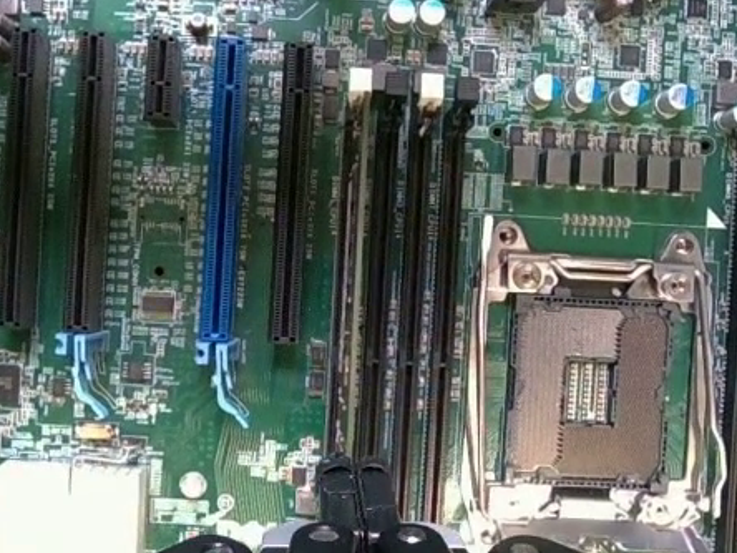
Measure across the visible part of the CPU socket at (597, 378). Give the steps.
Physical size ≈ 8.0 cm
Edge pixels: (595, 517), (600, 258)
Size in the image = sqrt((600 - 595)^2 + (517 - 258)^2) = 259 px
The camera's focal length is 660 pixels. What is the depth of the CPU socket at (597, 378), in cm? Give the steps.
Distance from the camera = focal length * physical size / size in the image = 660 * 8.0 / 259 = 20.4 cm
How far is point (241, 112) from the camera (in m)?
0.196
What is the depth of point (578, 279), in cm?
20.0
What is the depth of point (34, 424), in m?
0.202
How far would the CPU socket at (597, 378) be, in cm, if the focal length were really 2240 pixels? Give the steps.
Distance from the camera = focal length * physical size / size in the image = 2240 * 8.0 / 259 = 69.2 cm
